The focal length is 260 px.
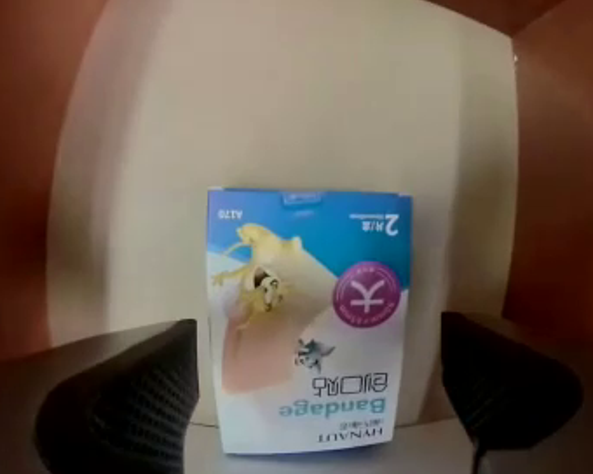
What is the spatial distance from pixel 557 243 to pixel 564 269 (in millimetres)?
15

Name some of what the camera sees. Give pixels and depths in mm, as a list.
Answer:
- bandage box (307, 302): 92 mm

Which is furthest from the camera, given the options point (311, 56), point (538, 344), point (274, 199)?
point (311, 56)

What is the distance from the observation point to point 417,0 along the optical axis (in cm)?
11.1

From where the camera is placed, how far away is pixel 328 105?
0.395 ft

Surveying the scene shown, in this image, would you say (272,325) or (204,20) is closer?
(272,325)

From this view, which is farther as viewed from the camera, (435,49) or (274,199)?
(435,49)

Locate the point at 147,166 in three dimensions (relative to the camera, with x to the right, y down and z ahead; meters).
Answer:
(-0.075, -0.033, 0.122)

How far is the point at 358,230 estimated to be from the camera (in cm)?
9.6

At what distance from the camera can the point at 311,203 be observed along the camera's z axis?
0.312 feet

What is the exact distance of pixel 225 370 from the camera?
104mm

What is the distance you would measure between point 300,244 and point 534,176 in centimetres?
14.3

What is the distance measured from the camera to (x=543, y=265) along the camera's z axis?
111mm

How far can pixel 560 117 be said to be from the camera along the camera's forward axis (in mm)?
93

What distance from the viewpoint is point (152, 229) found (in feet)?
0.413

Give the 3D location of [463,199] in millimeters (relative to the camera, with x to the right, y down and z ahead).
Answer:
(93, -19, 129)

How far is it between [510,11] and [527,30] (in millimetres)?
21

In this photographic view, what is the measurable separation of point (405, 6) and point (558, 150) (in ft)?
0.411
